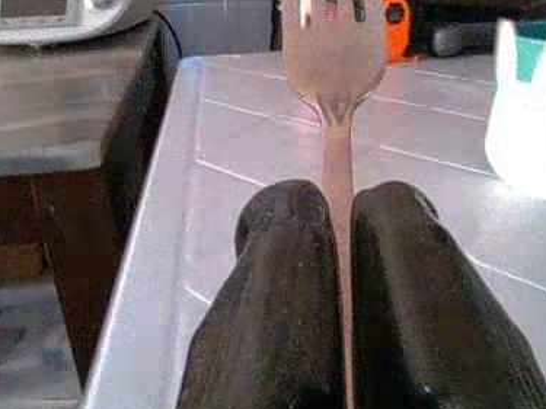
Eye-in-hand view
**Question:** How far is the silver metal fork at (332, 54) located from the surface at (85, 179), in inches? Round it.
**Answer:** 15in or so.

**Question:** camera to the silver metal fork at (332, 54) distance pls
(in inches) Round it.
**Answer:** Roughly 5in.

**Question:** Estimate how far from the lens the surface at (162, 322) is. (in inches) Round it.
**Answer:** Maybe 10in.

